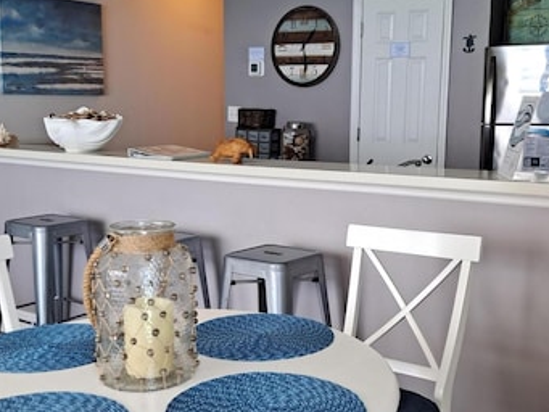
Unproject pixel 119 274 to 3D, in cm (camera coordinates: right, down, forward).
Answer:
(-31, 14, 146)

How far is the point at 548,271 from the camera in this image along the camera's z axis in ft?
7.97

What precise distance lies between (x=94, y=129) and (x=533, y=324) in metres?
2.17

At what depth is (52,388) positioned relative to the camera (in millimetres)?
1444

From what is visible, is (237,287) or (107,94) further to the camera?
(107,94)

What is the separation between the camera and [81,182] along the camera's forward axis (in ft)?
12.3

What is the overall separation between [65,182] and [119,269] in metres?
2.51

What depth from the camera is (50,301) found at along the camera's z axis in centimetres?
344

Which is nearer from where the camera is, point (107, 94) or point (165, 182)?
point (165, 182)

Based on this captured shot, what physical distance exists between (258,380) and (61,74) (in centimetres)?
468

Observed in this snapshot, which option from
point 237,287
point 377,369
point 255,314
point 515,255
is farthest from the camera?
point 237,287

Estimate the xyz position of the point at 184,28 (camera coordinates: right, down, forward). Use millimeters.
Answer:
(-811, -1598, 6676)

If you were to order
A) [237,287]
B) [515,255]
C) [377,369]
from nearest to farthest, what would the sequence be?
[377,369] → [515,255] → [237,287]

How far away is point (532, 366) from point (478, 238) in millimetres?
716

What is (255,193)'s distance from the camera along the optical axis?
3.12m

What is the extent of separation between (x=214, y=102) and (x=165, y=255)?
5782 mm

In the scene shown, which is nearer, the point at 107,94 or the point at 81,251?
the point at 81,251

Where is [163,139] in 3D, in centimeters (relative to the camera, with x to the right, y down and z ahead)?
(-98, -59, 656)

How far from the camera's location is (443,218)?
2619 millimetres

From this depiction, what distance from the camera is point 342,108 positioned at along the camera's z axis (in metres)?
5.57

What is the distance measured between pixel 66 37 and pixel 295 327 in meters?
4.45

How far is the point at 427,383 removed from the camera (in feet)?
8.99

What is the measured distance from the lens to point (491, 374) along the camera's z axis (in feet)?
8.47
